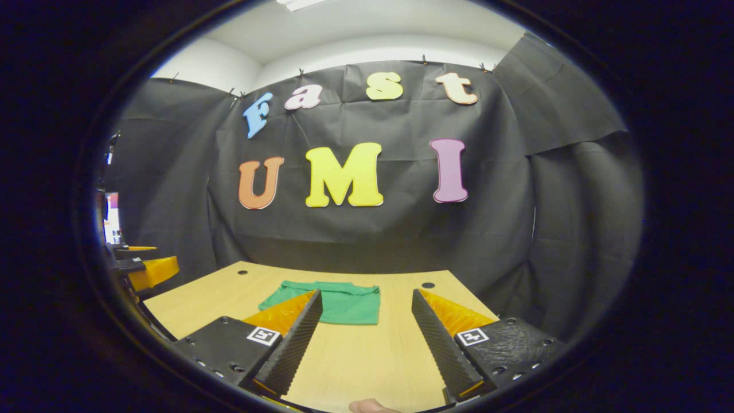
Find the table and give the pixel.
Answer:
(367, 355)

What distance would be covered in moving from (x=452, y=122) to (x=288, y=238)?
1.00m

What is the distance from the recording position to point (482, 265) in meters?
0.69

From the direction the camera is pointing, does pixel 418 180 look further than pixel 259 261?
No

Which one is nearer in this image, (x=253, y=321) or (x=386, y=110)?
(x=253, y=321)

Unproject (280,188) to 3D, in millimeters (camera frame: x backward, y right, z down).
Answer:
(-803, -425, -125)

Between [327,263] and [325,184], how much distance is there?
15.91 inches

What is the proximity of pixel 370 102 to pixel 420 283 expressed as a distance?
0.98 m

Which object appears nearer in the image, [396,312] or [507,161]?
[396,312]

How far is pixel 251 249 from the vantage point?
0.82 meters

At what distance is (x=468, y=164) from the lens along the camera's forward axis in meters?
0.69

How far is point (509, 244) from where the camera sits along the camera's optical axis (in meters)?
0.65

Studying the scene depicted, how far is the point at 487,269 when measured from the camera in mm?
677

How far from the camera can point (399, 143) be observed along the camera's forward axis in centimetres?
74.7

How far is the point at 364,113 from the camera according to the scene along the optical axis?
30.65 inches

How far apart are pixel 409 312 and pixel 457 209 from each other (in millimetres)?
497

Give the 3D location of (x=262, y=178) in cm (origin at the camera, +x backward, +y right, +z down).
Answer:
(-81.3, -54.0, -19.3)

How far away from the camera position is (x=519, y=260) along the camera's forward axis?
618 millimetres
